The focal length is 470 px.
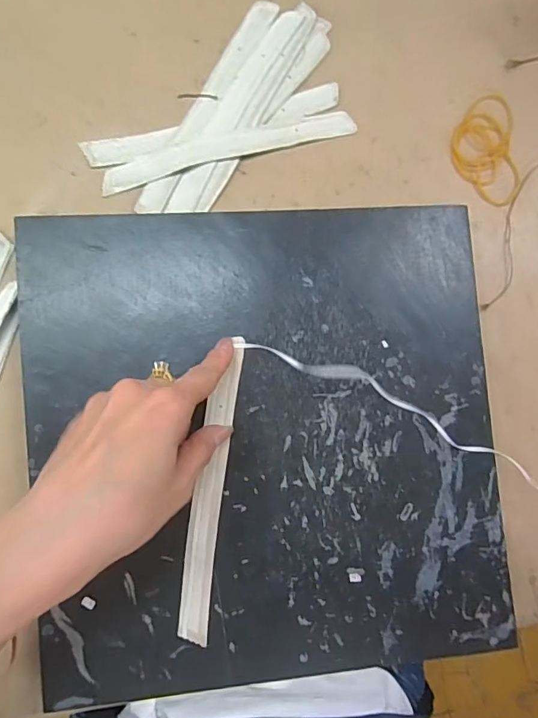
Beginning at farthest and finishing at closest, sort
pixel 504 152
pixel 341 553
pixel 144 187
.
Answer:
pixel 504 152
pixel 144 187
pixel 341 553

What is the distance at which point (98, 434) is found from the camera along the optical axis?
0.725 feet

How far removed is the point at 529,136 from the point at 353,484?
301 mm

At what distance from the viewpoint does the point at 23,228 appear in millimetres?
301

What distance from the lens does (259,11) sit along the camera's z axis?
0.35 meters

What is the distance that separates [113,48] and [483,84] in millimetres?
279

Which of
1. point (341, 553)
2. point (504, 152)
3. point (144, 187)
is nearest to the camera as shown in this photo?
point (341, 553)

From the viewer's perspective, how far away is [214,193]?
33.7 cm

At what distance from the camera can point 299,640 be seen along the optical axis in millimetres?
294

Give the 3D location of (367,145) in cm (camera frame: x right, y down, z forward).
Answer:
(7.4, -15.9, 35.8)

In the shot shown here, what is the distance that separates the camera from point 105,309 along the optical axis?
0.30m

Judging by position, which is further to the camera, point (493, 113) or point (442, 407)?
point (493, 113)

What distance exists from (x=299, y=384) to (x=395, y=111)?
0.22 m

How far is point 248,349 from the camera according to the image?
1.012ft

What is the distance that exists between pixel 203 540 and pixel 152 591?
0.146 feet

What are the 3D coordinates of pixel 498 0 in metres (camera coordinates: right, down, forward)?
(0.182, -0.283, 0.383)

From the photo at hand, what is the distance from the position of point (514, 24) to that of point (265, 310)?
311 mm

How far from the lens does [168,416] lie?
0.757 feet

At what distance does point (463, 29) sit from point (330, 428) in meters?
0.33

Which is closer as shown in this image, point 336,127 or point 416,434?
point 416,434

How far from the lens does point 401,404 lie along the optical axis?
316 mm

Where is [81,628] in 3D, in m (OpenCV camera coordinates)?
(-0.116, 0.166, 0.281)

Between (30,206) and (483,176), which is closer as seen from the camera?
(30,206)
